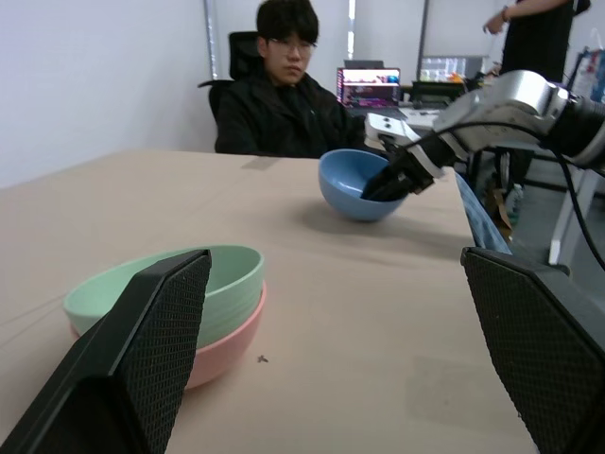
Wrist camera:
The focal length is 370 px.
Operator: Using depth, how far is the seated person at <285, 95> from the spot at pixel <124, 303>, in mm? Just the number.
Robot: 1062
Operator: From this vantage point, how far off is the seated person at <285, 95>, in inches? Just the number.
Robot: 41.6
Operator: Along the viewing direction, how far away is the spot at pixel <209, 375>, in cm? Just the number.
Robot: 23.9
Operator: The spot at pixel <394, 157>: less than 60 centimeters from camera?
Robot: Yep
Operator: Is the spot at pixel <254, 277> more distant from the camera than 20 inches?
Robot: Nope
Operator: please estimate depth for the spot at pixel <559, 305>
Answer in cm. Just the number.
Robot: 6.7
